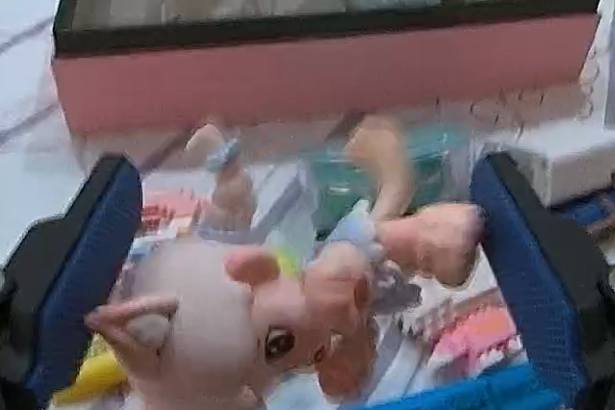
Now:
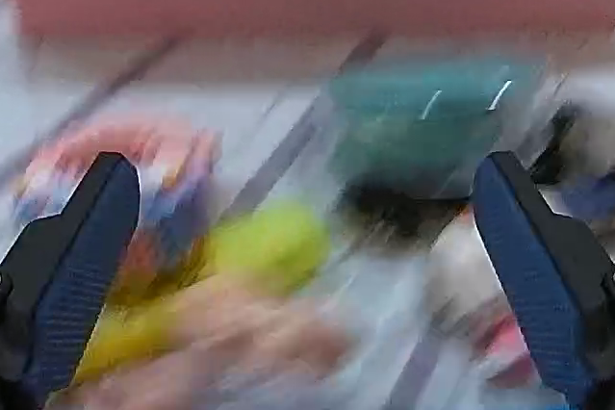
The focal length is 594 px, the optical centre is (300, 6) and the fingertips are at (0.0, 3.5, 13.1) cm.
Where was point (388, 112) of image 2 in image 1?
[362, 170]
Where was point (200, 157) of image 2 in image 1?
[206, 217]
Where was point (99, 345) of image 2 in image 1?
[106, 362]
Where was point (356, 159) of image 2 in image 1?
[335, 210]
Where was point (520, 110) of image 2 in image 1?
[454, 165]
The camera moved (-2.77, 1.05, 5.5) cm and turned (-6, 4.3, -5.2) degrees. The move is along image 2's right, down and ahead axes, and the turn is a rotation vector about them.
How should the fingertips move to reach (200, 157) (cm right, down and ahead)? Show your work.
In image 1: (206, 217)
Lens distortion: too large to triangulate
Depth ≈ 14.8 cm
Right of the camera ≈ -2.6 cm
Down from the camera ≈ 3.9 cm
Offset = (right, down, depth) − fingertips = (-2.6, 3.9, 14.8) − (0.0, 3.5, 13.1) = (-2.6, 0.4, 1.7) cm
Would closing now pinch that exact spot? no
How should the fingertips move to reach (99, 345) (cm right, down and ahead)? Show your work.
In image 1: (106, 362)
Lens distortion: too large to triangulate
Depth ≈ 11.8 cm
Right of the camera ≈ -4.7 cm
Down from the camera ≈ 8.0 cm
Offset = (right, down, depth) − fingertips = (-4.7, 8.0, 11.8) − (0.0, 3.5, 13.1) = (-4.7, 4.5, -1.3) cm
Would closing now pinch that exact spot? no
